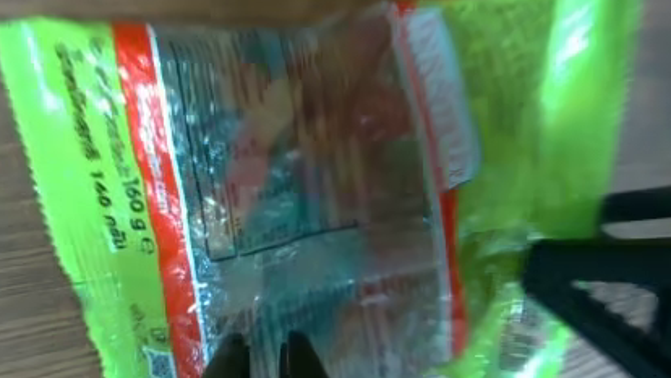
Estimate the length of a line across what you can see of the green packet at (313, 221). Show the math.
Physical size ≈ 16.6 cm
Edges: (54, 242), (599, 199)
Size in the image = √((599 − 54)² + (242 − 199)²) = 547 px
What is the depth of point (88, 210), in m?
0.13
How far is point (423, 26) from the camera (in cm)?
14.1
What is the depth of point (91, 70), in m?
0.12
